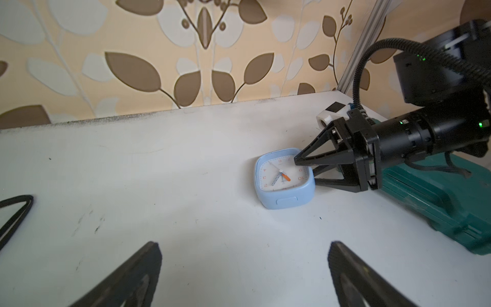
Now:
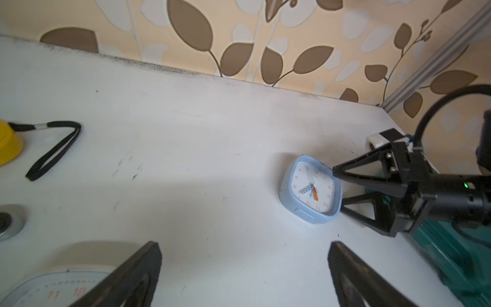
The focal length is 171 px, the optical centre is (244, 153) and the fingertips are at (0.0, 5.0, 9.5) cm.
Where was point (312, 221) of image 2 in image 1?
[295, 204]
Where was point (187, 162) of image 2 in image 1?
[152, 197]
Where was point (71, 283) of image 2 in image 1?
out of view
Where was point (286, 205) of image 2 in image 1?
[263, 203]
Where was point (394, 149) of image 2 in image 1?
[336, 124]
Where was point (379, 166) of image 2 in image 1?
[330, 142]
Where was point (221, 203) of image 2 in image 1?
[194, 226]
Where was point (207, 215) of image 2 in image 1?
[182, 242]
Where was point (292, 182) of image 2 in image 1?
[260, 182]
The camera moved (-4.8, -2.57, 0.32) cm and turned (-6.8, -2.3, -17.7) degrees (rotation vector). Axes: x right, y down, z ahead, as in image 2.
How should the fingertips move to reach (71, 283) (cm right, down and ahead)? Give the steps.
Same point in image 1: out of view, so can't triangulate
Estimated depth ~ 14.2 cm
Right of the camera ~ -14.4 cm
Down from the camera ~ 10.1 cm
Offset = (right, down, depth) - fingertips = (-14.4, 10.1, 14.2) - (0.0, 5.0, 9.5) = (-14.4, 5.1, 4.7) cm
Would the fingertips close on that exact spot? no
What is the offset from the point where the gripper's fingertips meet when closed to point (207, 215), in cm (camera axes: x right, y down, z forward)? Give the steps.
Same point in image 1: (182, 242)
Lens distortion: small
With the camera's turn undone = (182, 242) rotated by (6.8, 2.3, 17.7) degrees = (173, 197)
Shift in x = 173 - 207 = -34 px
Pixels from centre = 173 - 244 = -71 px
Depth = (focal length * move right - pixels from centre * move ahead) / shift = (171 * (-4.8) - (-71) * 0.32) / (-34) = (-820.8 - (-22.72)) / (-34) = -798.08 / (-34) = 23.5 cm
Right of the camera ~ -5.1 cm
Down from the camera ~ 7.9 cm
Offset = (right, down, depth) - fingertips = (-5.1, 7.9, 23.5) - (0.0, 5.0, 9.5) = (-5.1, 2.9, 14.0) cm
Would the fingertips close on that exact spot? no
